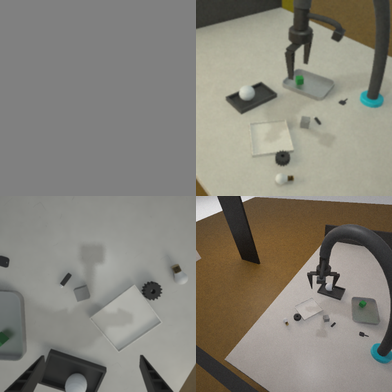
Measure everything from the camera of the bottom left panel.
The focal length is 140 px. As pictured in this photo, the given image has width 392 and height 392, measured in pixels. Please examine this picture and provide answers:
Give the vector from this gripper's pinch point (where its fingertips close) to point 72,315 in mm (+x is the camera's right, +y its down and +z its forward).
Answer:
(-60, -10, 236)

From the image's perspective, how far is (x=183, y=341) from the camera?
0.390 m

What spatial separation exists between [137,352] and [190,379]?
108.2cm

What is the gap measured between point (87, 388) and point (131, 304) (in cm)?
28.0

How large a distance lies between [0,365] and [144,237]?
0.514 meters

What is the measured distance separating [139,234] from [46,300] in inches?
10.92

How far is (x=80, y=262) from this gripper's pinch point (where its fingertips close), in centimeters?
25.3

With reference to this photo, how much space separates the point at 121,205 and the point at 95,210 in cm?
5.9

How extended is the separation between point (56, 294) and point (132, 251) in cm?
21.4

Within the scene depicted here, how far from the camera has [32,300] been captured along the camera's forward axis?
0.372 metres

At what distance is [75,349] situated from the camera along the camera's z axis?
401mm

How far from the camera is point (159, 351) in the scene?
0.398m

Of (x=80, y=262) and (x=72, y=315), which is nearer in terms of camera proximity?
(x=80, y=262)

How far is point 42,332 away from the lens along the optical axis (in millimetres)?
391

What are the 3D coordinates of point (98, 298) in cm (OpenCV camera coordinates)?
(0.2, 1.1, 36.8)

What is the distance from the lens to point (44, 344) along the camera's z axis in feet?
1.310

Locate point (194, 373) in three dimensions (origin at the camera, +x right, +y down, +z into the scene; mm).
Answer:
(750, 617, 1108)

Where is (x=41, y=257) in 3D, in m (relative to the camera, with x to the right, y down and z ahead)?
(-0.135, -0.087, 0.349)

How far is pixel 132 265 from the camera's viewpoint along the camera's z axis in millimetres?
349

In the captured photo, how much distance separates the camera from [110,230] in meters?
0.332

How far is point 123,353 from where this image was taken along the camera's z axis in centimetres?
40.1
